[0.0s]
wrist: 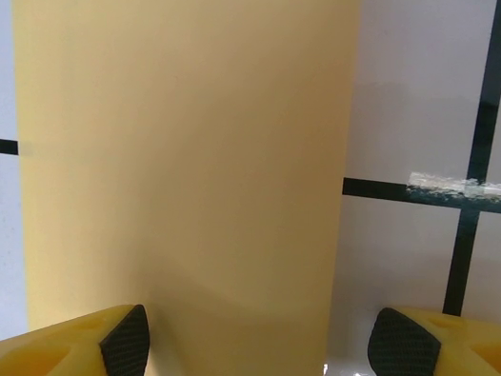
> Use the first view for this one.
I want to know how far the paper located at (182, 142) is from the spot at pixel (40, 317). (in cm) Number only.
7
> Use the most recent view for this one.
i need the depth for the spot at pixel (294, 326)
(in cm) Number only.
9
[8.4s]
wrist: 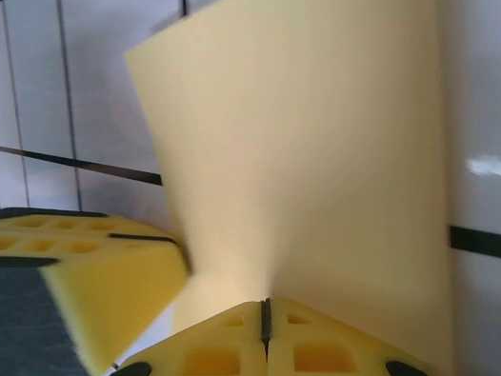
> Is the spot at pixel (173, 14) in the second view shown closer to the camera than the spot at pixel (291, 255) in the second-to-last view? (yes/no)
no
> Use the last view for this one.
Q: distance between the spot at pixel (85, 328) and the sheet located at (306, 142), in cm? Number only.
8
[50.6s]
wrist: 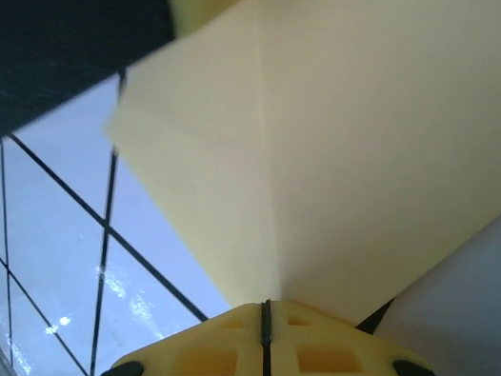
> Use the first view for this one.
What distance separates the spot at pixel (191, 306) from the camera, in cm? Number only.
9
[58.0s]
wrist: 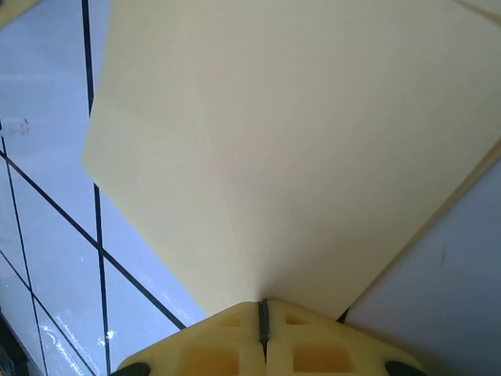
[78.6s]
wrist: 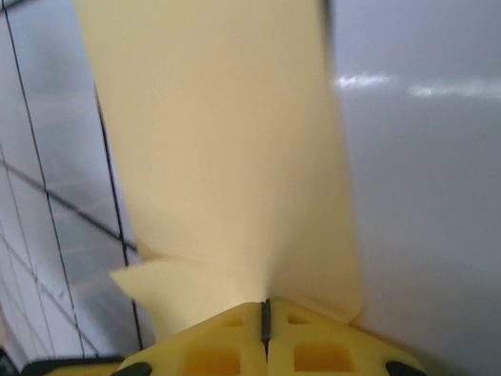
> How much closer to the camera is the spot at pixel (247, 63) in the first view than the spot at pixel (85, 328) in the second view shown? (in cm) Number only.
2
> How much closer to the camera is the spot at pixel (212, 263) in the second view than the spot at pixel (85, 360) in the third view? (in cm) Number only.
8
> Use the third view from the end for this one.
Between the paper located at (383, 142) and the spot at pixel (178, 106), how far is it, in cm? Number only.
6
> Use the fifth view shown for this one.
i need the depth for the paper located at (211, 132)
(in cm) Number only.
9
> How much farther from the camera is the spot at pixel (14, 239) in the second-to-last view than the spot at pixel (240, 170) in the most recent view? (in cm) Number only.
16
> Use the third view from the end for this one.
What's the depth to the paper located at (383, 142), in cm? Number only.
7
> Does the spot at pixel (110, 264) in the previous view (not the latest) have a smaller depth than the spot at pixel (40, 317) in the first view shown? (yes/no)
no
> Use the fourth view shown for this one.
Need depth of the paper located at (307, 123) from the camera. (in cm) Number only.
7
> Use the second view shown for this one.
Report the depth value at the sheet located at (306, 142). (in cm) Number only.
8
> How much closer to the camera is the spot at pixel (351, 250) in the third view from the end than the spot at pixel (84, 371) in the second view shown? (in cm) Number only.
2
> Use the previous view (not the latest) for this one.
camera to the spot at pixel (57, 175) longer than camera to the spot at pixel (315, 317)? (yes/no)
yes
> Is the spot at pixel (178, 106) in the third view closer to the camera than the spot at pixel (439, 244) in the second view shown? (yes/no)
no
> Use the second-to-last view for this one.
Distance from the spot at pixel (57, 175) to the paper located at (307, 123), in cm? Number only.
13
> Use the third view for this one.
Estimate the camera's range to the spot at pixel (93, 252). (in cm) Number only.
16
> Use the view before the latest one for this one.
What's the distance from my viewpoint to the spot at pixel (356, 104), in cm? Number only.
6
